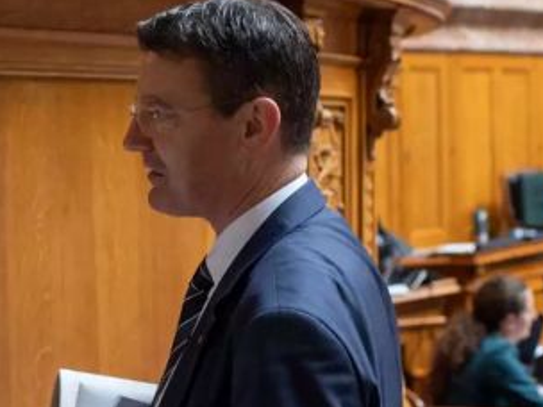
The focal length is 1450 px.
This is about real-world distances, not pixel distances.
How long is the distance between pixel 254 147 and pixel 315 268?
167mm

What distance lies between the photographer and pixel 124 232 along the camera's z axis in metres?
2.86

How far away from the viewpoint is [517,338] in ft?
19.6

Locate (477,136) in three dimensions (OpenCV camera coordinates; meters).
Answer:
(1.78, -0.58, 12.73)

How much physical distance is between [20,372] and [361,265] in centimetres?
123

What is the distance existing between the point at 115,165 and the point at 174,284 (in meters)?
0.31

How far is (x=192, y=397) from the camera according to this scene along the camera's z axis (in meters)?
1.53

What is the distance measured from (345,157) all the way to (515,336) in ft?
8.38

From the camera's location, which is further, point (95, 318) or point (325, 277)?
point (95, 318)

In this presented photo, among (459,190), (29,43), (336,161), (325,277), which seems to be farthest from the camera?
(459,190)

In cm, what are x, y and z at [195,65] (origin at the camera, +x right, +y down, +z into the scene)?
(-8, -15, 158)

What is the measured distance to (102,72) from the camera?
2816mm

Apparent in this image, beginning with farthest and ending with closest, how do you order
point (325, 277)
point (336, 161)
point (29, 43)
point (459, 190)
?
point (459, 190) → point (336, 161) → point (29, 43) → point (325, 277)

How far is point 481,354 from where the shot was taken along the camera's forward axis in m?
5.76

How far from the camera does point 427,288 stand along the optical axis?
335 inches

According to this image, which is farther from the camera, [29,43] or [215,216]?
[29,43]

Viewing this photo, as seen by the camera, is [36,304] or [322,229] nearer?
[322,229]

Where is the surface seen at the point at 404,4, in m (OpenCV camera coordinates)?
(0.33, -0.49, 3.62)

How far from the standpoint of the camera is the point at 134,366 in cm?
291

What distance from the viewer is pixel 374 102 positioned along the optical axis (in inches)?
147

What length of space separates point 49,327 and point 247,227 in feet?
3.95

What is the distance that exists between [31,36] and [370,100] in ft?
4.15

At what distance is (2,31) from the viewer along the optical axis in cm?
263
